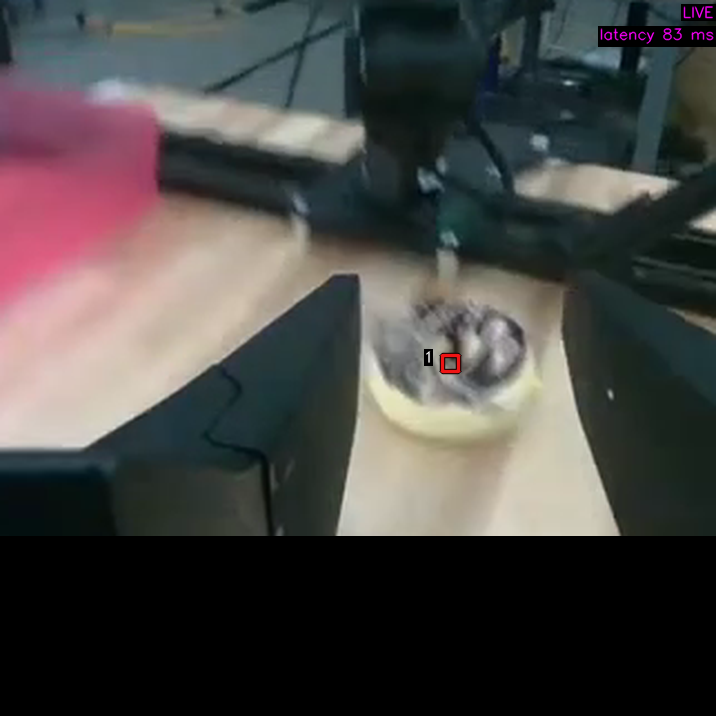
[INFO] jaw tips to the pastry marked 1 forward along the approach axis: 8 inches
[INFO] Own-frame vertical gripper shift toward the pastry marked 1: down
